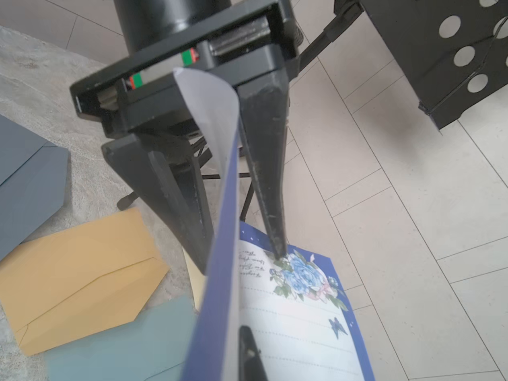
From where the picture was taken, the envelope at (76, 282) is about 381 millimetres away.
The estimated width of the envelope at (76, 282) is 144 millimetres.
